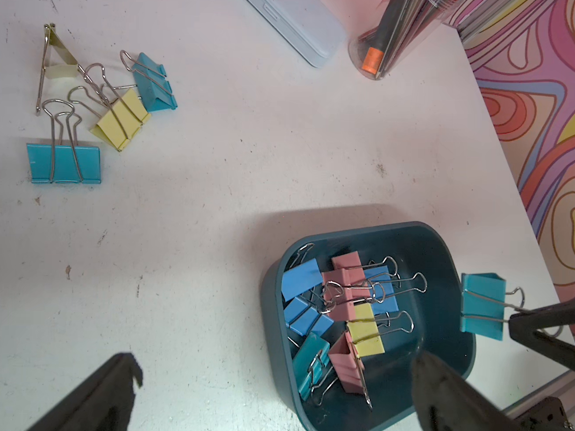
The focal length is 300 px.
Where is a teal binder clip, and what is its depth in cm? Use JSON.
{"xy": [151, 75], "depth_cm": 31.3}
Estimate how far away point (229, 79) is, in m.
0.376
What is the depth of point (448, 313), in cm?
35.7
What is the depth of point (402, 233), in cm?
35.6
